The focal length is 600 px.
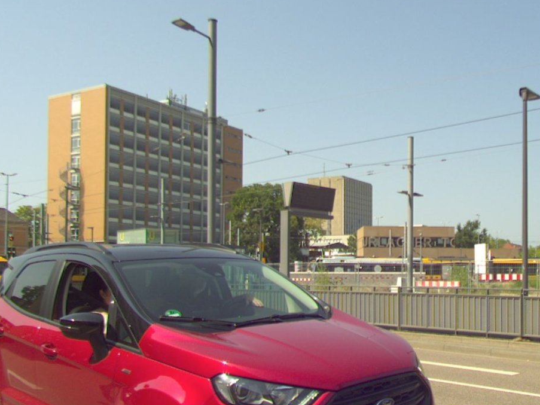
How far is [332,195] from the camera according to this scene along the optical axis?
54.7ft

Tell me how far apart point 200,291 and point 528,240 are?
800 cm

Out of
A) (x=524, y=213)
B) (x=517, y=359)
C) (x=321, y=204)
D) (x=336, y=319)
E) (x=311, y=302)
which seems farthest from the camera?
(x=321, y=204)

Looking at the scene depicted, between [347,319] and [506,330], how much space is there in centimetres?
799

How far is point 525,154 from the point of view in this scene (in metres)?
10.8

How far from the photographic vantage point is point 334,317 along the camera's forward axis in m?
3.88

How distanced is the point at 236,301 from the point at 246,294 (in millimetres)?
162

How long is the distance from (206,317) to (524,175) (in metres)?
8.16

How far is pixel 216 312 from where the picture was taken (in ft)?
15.5

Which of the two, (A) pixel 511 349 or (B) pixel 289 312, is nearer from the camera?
(B) pixel 289 312

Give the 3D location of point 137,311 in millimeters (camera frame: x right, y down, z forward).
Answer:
(-921, 757, 4324)

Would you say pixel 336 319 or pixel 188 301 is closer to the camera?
pixel 336 319

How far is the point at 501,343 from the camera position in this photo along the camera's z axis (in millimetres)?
10476

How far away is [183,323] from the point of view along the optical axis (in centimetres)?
465

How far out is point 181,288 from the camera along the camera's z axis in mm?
4624

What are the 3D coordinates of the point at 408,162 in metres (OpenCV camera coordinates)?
(6.02, -1.69, 25.46)

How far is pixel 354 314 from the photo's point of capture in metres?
3.85

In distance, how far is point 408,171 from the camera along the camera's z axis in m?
25.2

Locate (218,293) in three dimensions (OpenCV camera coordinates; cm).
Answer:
(-42, 74, 505)

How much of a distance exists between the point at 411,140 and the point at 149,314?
2196 cm

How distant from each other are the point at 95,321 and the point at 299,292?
1404 millimetres

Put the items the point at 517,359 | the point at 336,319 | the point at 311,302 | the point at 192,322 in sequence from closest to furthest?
the point at 336,319, the point at 311,302, the point at 192,322, the point at 517,359
